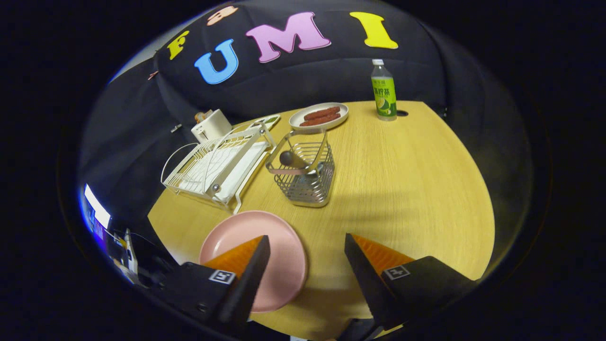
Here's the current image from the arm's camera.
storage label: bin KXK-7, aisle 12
Range to the spot at [303, 124]?
Around 461 mm

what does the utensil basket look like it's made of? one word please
metal

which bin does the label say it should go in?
it should go in bin KXK-7.

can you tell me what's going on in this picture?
a gripper reaches over a light wood table with a pink plate, a utensil basket, a wire dish rack, a dish of reddish-brown sausage-like things and a green-labelled bottle, with colourful letters on a dark backdrop behind.

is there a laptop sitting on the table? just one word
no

